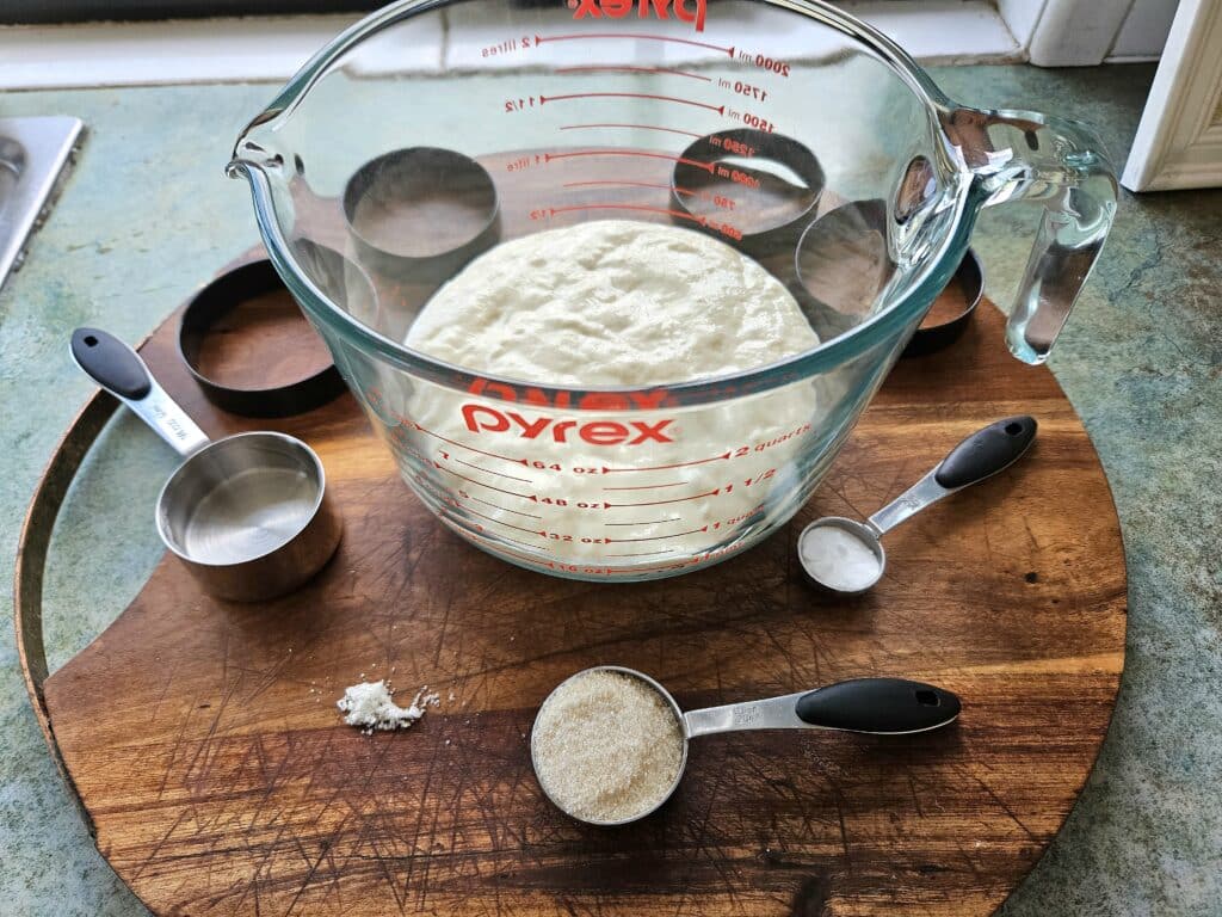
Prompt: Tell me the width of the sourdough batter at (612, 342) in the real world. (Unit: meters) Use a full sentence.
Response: The span of the sourdough batter at (612, 342) from edge to edge is 0.151 meters.

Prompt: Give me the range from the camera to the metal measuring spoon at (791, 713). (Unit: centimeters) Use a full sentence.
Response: Relative to the camera, the metal measuring spoon at (791, 713) sits at a depth of 44.8 centimeters.

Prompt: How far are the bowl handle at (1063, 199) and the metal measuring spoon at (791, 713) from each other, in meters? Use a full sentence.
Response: Measured point to point, the bowl handle at (1063, 199) and the metal measuring spoon at (791, 713) are 0.190 meters apart.

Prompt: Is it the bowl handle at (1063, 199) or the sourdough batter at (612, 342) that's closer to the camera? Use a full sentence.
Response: In this photo, of the bowl handle at (1063, 199) and the sourdough batter at (612, 342), the one closer to the camera is the bowl handle.

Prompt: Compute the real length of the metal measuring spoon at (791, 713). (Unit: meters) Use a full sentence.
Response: The physical length of the metal measuring spoon at (791, 713) comes to roughly 0.143 meters.

